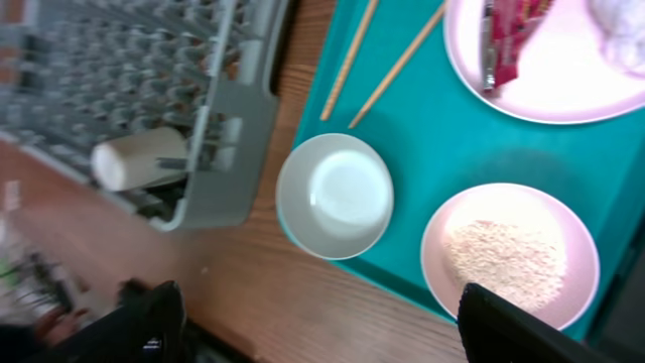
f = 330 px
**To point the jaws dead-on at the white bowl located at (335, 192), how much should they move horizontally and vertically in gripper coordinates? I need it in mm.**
right: 15 millimeters, down: 89 millimeters

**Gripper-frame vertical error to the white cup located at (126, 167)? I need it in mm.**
down: 64 millimeters

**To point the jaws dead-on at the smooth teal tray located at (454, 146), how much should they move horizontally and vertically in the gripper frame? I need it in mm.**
right: 126 millimeters, down: 29 millimeters

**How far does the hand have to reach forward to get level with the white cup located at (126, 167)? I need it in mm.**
256 millimeters

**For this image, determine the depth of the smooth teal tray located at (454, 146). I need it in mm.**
309 millimeters

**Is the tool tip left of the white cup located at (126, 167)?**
no

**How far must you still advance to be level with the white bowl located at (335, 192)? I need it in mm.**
248 millimeters

